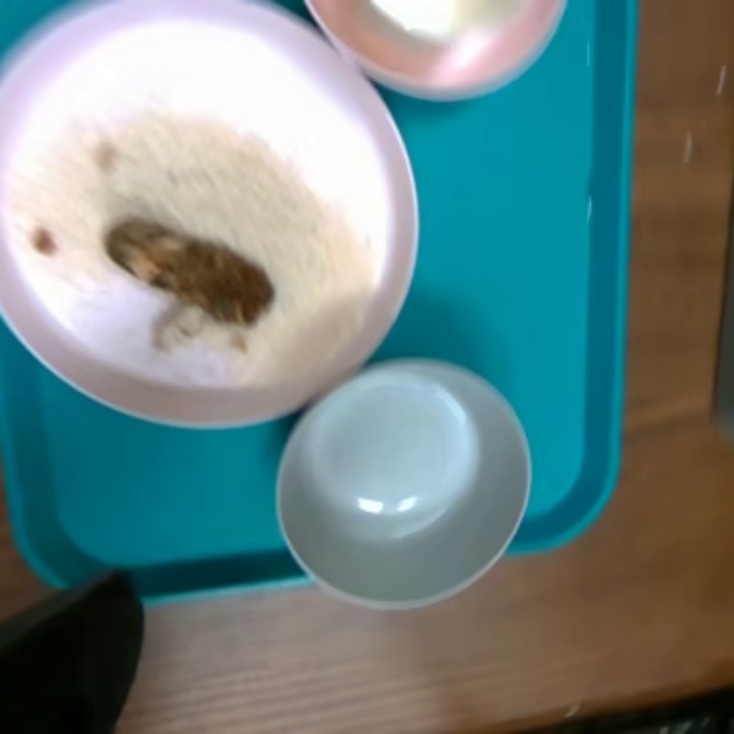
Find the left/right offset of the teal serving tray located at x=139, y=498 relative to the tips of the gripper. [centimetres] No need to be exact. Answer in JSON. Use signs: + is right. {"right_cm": -15}
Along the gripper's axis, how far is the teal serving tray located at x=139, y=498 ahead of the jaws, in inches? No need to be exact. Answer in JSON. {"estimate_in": 7}
